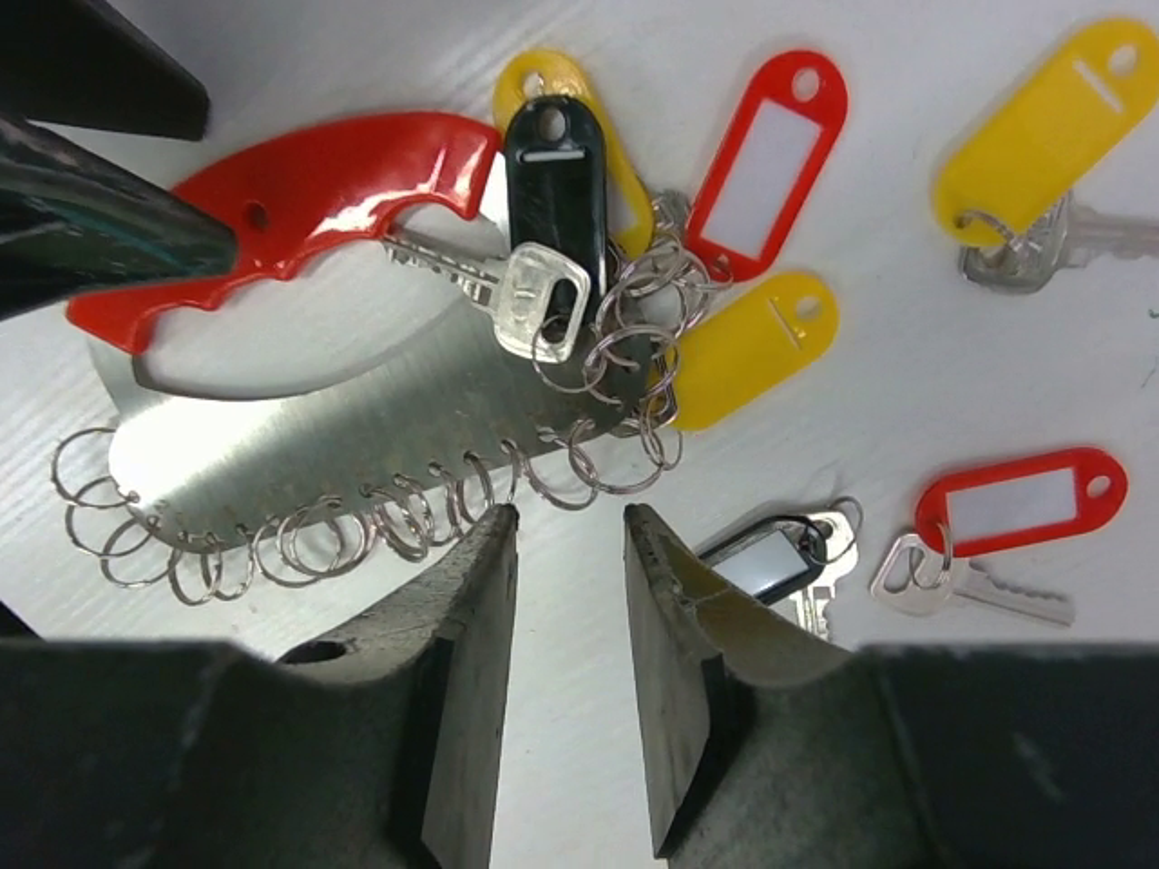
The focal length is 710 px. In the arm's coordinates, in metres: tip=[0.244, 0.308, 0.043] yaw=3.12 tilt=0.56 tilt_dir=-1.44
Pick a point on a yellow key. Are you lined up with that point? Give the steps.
Yellow key: pixel (783, 324)
Going straight down, the gripper lands at: (582, 462)
Gap right in the image ≈ 0.045 m
Gap up in the image ≈ 0.036 m
Image right, in the arm's axes = (cos(yaw), sin(yaw)) = (cos(3.12), sin(3.12)) = (-1.000, 0.022)
Image up, in the arm's axes = (-sin(yaw), cos(yaw)) = (-0.022, -1.000)
Move = gap right * image right + gap up * image up = 0.045 * (-1.000, 0.022) + 0.036 * (-0.022, -1.000) = (-0.046, -0.035) m
Target = tip + move = (0.244, 0.308) + (-0.046, -0.035) = (0.198, 0.273) m
Length of the move = sqrt((-0.046)^2 + (-0.035)^2) = 0.058 m
Lined up (within 0.02 m)? 0.058 >= 0.02, so no
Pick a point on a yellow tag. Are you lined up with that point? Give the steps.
Yellow tag: pixel (1096, 85)
Going straight down, the gripper lands at: (582, 462)
Gap right in the image ≈ 0.101 m
Gap up in the image ≈ 0.084 m
Image right, in the arm's axes = (cos(yaw), sin(yaw)) = (cos(3.12), sin(3.12)) = (-1.000, 0.022)
Image up, in the arm's axes = (-sin(yaw), cos(yaw)) = (-0.022, -1.000)
Move = gap right * image right + gap up * image up = 0.101 * (-1.000, 0.022) + 0.084 * (-0.022, -1.000) = (-0.103, -0.082) m
Target = tip + move = (0.244, 0.308) + (-0.103, -0.082) = (0.141, 0.226) m
Length of the move = sqrt((-0.103)^2 + (-0.082)^2) = 0.132 m
Lined up (within 0.02 m)? 0.132 >= 0.02, so no
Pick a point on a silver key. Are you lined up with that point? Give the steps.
Silver key: pixel (513, 288)
Going straight down, the gripper lands at: (582, 462)
Gap right in the image ≈ -0.015 m
Gap up in the image ≈ 0.044 m
Image right, in the arm's axes = (cos(yaw), sin(yaw)) = (cos(3.12), sin(3.12)) = (-1.000, 0.022)
Image up, in the arm's axes = (-sin(yaw), cos(yaw)) = (-0.022, -1.000)
Move = gap right * image right + gap up * image up = -0.015 * (-1.000, 0.022) + 0.044 * (-0.022, -1.000) = (0.014, -0.044) m
Target = tip + move = (0.244, 0.308) + (0.014, -0.044) = (0.258, 0.264) m
Length of the move = sqrt(0.014^2 + (-0.044)^2) = 0.046 m
Lined up (within 0.02 m)? 0.046 >= 0.02, so no
